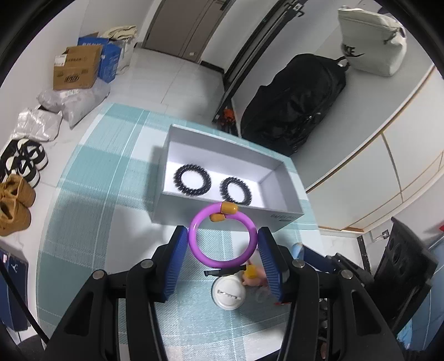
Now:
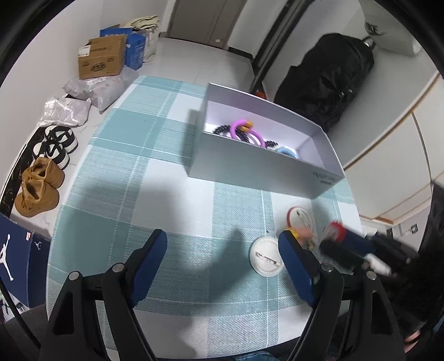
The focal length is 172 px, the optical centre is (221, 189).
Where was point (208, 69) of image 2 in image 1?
[179, 83]
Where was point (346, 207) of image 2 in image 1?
[308, 233]
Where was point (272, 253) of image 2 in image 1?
[233, 290]
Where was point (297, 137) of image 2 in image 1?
[259, 172]
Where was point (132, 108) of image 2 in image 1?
[97, 145]
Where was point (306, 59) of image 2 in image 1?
[276, 79]
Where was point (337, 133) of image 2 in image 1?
[303, 155]
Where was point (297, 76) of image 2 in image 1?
[265, 97]
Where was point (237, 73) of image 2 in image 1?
[207, 88]
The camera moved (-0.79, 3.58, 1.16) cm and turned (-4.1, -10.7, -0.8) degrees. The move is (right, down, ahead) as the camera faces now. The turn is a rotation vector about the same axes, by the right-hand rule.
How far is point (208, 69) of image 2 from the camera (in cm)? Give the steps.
Match in image 1: (179, 83)
Lens distortion: too large to triangulate
Estimated depth ≈ 123.5 cm
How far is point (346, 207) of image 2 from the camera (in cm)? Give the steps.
Match in image 1: (308, 233)
Lens distortion: too large to triangulate
Estimated depth ≈ 24.6 cm
